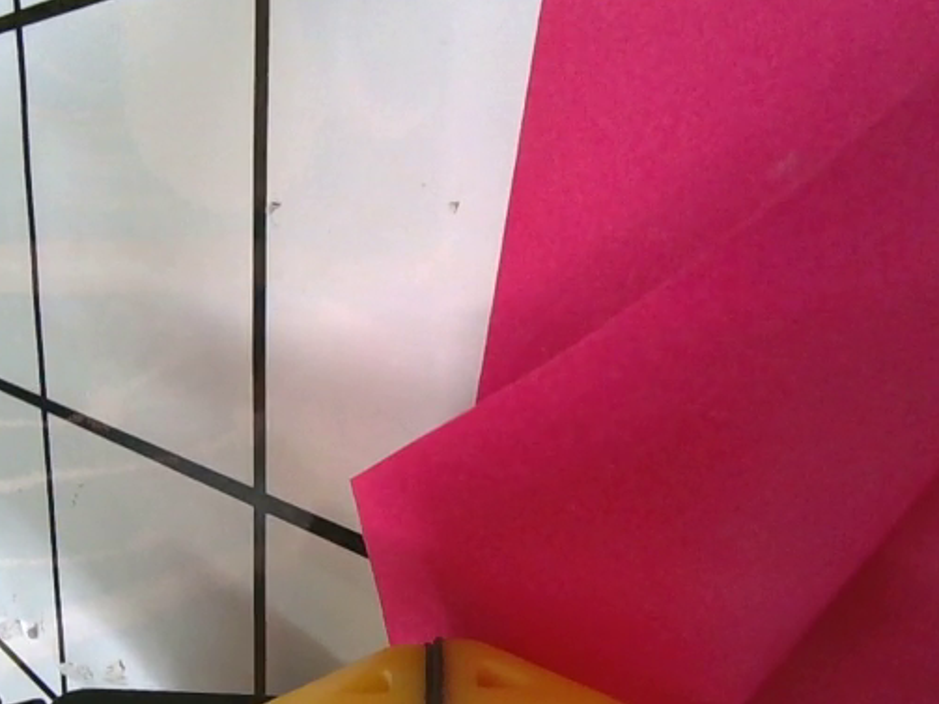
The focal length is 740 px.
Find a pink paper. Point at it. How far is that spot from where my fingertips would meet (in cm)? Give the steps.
Where the fingertips would meet: pixel (435, 685), depth ≈ 9.3 cm
Pink paper: pixel (650, 512), depth ≈ 7.2 cm
Ahead = object depth - fingertip depth = 7.2 - 9.3 = -2.1 cm
Right of the fingertips ≈ 2.1 cm
Down from the fingertips ≈ -2.5 cm
Total distance = sqrt(ahead^2 + right^2 + down^2) = sqrt((-2.1)^2 + 2.1^2 + (-2.5)^2) = 3.9 cm
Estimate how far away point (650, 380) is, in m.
0.070
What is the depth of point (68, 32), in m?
0.169
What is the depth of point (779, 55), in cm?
7.4
